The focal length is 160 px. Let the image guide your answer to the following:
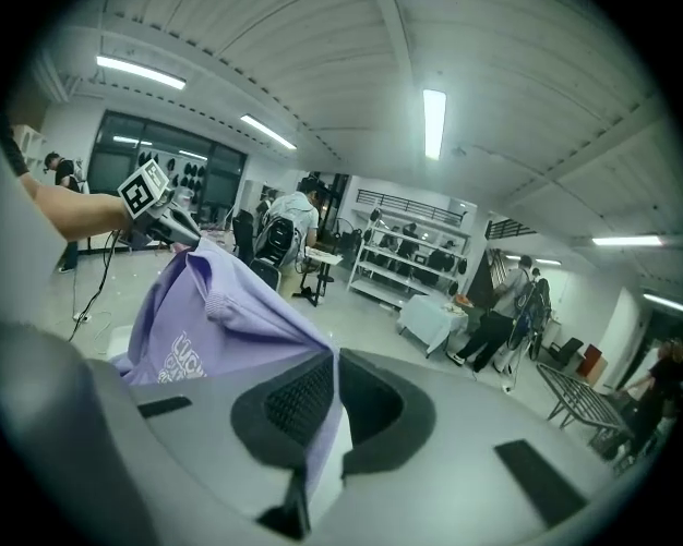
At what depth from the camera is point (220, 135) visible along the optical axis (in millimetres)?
2540

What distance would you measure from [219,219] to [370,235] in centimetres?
386.2

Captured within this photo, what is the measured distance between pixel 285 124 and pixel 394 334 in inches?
150.04

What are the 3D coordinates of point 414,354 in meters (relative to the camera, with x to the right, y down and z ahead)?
(0.942, 1.061, 1.918)

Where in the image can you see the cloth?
[225,310]

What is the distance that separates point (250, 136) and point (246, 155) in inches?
26.85

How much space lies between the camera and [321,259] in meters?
2.18

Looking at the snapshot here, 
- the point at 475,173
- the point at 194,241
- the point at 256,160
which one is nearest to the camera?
the point at 194,241

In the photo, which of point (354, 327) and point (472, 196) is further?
point (472, 196)

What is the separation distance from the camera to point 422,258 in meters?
2.96

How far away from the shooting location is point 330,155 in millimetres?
3231

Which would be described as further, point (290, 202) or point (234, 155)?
point (234, 155)

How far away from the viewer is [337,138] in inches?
99.37

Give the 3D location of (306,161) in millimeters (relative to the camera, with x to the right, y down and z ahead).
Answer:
(-967, -3082, 3961)

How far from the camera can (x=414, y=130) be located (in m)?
1.61

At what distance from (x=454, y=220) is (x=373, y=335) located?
330.05 inches

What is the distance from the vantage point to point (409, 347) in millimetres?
2067

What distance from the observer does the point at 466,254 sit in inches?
109.90
